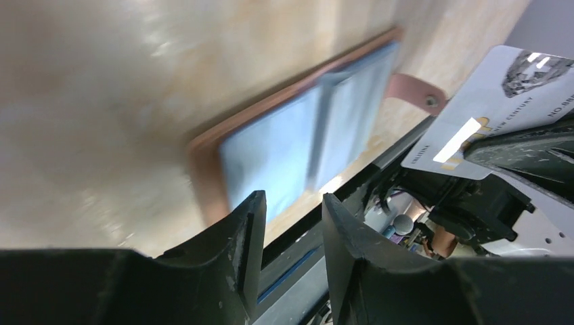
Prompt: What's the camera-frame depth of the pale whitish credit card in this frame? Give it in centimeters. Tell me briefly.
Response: I'd estimate 13.4cm.

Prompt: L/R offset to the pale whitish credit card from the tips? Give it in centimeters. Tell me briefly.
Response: Close to 10.4cm to the right.

